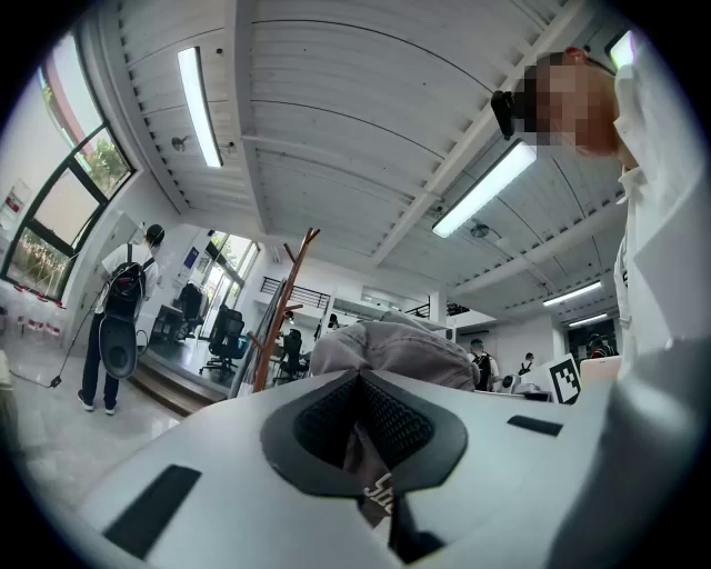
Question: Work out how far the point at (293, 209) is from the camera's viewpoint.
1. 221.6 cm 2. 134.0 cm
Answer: 1

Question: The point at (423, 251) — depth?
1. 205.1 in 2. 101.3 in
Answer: 2

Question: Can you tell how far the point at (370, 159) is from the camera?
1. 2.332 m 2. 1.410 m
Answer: 2

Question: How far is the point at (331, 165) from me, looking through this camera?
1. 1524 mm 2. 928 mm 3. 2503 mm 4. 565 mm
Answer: 1

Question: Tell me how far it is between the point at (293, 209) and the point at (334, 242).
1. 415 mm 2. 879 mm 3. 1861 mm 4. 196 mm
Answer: 2

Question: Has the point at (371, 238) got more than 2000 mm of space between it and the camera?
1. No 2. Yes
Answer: 2

